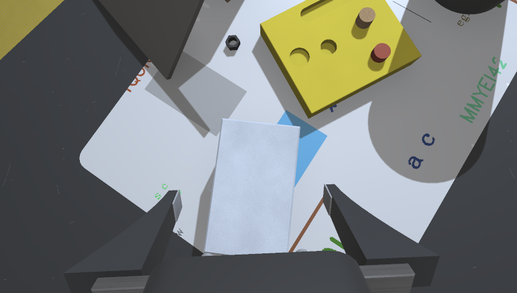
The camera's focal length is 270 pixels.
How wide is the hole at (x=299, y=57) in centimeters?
1.9 cm
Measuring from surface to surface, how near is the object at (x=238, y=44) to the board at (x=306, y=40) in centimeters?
2.3 cm
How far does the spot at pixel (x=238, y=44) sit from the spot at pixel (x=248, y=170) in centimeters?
14.0 cm
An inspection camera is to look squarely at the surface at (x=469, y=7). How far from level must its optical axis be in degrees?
3°
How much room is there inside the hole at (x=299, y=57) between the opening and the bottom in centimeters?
0.4 cm
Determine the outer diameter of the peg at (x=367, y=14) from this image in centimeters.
1.5 cm
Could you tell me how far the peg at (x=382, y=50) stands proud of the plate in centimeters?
0.9 cm
